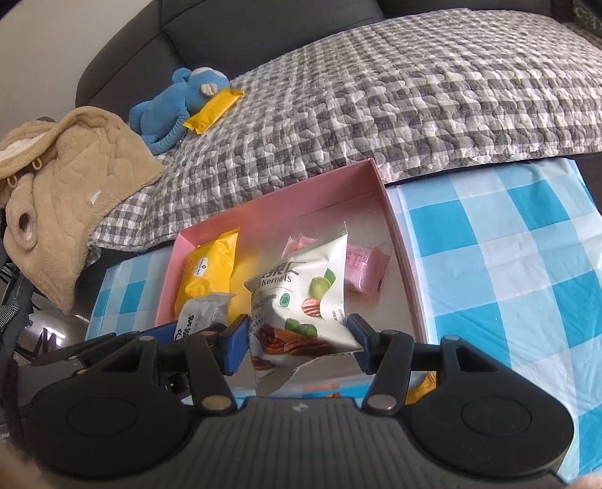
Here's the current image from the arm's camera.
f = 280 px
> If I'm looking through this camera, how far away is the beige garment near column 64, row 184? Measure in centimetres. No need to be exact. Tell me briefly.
Approximately 54 centimeters.
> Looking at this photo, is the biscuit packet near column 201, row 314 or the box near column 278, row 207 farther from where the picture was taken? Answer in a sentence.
The box lies farther out.
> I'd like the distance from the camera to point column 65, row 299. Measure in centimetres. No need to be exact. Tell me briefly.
Roughly 55 centimeters from the viewpoint.
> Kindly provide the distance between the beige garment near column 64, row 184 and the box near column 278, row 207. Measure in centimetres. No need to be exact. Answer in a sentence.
It's about 66 centimeters.
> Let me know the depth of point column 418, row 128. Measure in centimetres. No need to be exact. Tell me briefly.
About 25 centimeters from the camera.
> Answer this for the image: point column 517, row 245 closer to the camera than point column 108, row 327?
yes
